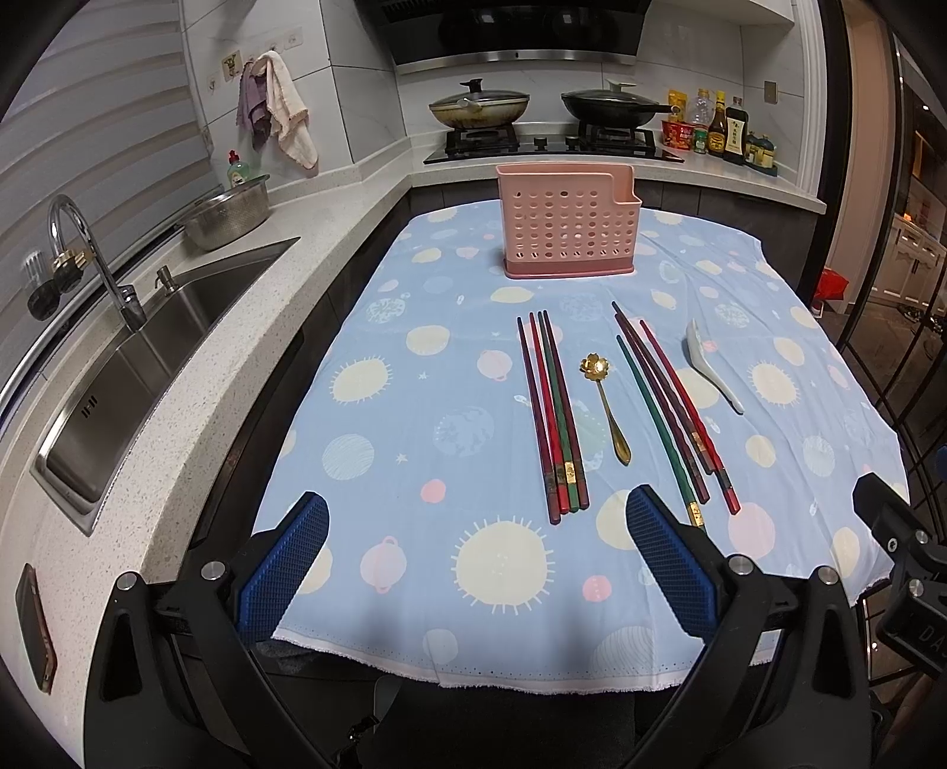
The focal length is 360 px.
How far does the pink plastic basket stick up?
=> 14.0cm.
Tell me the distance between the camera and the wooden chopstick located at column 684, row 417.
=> 28.2cm.
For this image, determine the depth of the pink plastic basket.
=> 40.8cm.
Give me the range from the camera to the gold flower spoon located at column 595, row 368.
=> 32.8cm.
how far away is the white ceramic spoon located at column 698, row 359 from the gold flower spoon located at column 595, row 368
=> 11.7cm.
